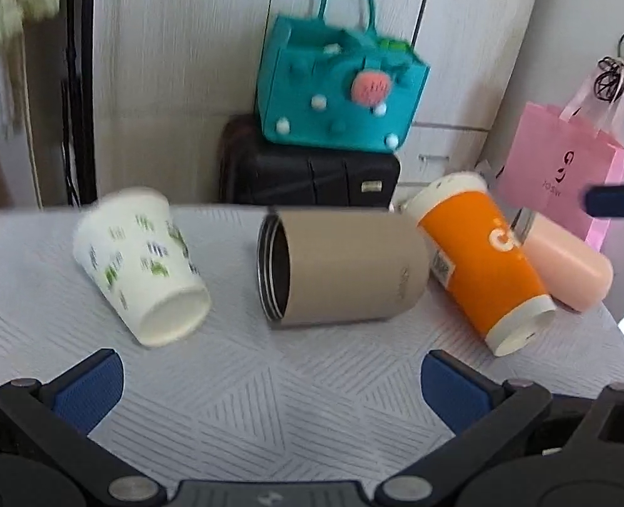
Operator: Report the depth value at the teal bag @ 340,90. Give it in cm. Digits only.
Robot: 79.6
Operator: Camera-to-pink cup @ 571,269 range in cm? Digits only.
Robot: 38.7
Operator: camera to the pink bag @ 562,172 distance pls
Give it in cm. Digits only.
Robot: 94.0
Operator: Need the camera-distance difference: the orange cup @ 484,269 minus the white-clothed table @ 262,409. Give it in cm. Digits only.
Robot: 6.9
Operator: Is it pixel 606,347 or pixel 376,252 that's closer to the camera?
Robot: pixel 376,252
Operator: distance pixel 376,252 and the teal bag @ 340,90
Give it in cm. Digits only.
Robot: 57.7
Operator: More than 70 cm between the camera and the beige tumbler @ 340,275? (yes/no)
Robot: No.
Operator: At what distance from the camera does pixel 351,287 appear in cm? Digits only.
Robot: 29.1
